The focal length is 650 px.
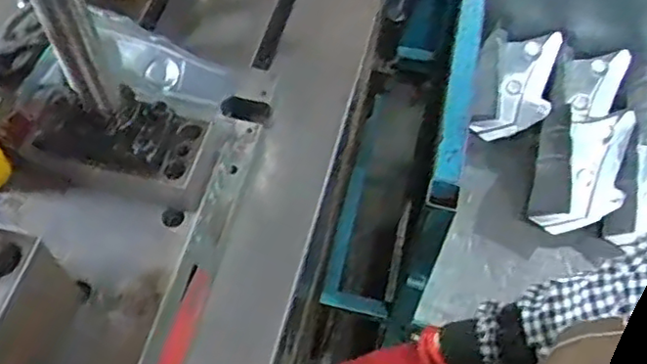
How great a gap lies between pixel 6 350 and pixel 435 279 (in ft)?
2.712

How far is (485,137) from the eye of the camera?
129.1 cm

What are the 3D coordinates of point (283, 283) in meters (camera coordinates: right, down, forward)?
(-0.044, 0.112, 0.716)

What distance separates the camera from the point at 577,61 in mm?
1300

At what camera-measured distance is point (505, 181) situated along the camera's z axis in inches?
49.67

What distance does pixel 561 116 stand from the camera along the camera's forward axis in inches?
45.27

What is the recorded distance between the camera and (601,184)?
1.150 m

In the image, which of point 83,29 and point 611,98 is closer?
point 83,29

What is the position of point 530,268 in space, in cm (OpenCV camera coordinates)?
(37.2, 15.5, 116.0)

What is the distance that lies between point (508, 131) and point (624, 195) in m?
0.247

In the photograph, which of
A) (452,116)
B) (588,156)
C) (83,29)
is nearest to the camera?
(83,29)

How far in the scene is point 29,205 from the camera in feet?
1.836

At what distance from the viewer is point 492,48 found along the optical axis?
1.294 meters

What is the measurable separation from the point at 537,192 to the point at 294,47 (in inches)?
21.28

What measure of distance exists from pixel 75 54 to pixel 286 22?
0.485m

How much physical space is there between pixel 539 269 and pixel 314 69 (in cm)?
55.9

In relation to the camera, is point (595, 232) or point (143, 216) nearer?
point (143, 216)

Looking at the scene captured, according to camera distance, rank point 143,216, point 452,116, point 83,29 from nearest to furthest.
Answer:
point 83,29
point 143,216
point 452,116

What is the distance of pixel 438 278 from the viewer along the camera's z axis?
1166 millimetres

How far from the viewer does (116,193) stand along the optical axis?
1.864 feet

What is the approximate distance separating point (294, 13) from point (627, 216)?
0.702 meters

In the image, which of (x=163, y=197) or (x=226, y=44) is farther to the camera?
(x=226, y=44)

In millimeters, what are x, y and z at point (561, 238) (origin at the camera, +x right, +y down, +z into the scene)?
(433, 102, 1175)
